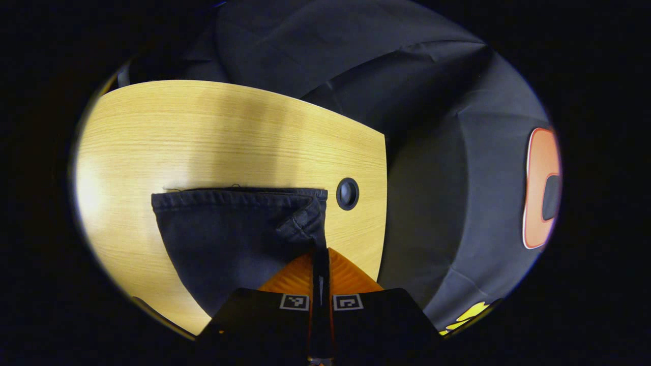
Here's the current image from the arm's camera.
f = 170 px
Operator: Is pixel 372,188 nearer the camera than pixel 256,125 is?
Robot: no
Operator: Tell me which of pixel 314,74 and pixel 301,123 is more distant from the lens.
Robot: pixel 314,74
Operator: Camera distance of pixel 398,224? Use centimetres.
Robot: 32.8
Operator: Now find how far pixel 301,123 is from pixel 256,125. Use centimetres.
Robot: 7.1
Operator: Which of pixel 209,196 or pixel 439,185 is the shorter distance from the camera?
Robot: pixel 209,196
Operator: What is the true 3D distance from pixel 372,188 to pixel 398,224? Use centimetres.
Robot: 11.2
